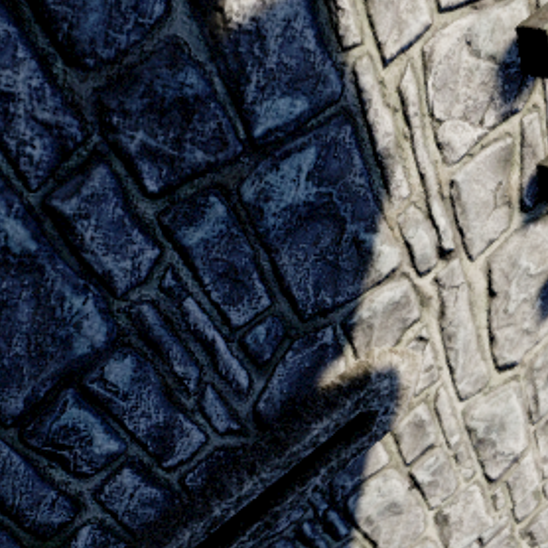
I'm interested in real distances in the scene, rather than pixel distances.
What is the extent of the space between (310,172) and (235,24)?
0.91 meters

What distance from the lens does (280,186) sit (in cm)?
346

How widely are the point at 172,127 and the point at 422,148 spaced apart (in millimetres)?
1634

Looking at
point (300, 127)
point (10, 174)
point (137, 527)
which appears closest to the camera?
point (10, 174)

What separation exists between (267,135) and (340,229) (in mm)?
816

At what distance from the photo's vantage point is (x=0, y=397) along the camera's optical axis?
306 cm

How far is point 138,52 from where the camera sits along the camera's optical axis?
276 cm

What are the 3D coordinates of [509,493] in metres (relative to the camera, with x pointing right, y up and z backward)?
(2.26, -2.16, -6.40)

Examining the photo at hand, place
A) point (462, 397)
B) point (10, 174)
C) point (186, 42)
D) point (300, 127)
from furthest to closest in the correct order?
point (462, 397)
point (300, 127)
point (186, 42)
point (10, 174)

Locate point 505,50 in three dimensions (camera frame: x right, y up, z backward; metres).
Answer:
(1.33, 1.30, -3.92)

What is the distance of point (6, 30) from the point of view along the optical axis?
2437 millimetres

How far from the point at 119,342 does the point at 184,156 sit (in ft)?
3.42

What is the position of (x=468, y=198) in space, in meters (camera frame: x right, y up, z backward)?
(1.23, 0.48, -4.29)

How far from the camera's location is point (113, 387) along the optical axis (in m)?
3.41

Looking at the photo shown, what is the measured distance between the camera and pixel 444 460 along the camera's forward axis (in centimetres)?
552

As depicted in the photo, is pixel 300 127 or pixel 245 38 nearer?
pixel 245 38

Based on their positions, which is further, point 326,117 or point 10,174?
point 326,117

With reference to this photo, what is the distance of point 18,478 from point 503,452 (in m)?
4.41

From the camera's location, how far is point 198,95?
2.99 meters

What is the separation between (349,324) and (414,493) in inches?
84.7

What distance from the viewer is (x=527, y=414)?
5913 mm

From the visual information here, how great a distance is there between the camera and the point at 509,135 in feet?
13.9

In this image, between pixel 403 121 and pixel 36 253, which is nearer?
pixel 36 253
